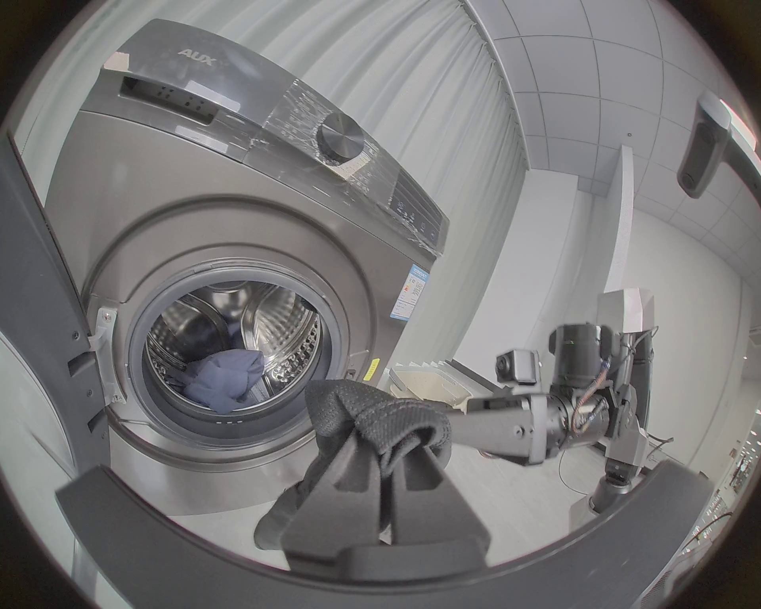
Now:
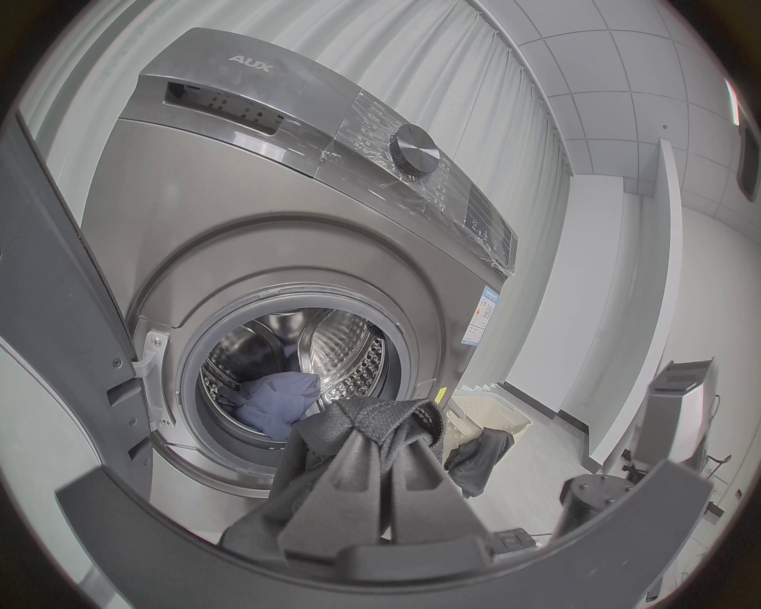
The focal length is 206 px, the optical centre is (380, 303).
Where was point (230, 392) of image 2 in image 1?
[177, 373]
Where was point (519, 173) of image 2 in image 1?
[472, 162]
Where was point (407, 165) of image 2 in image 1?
[330, 151]
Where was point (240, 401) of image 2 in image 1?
[187, 380]
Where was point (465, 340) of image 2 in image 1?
[394, 315]
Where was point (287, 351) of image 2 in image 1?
[231, 329]
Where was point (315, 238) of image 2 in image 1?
[244, 217]
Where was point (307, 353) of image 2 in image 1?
[251, 331]
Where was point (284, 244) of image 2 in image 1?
[217, 223]
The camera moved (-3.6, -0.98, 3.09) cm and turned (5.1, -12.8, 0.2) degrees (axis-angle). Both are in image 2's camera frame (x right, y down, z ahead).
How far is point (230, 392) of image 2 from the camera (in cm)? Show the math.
Match in image 1: (177, 373)
Lens distortion: too large to triangulate
Depth by eye ~ 38.1 cm
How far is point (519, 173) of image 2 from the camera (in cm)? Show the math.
Match in image 1: (472, 162)
Lens distortion: too large to triangulate
Depth by eye ~ 112.7 cm
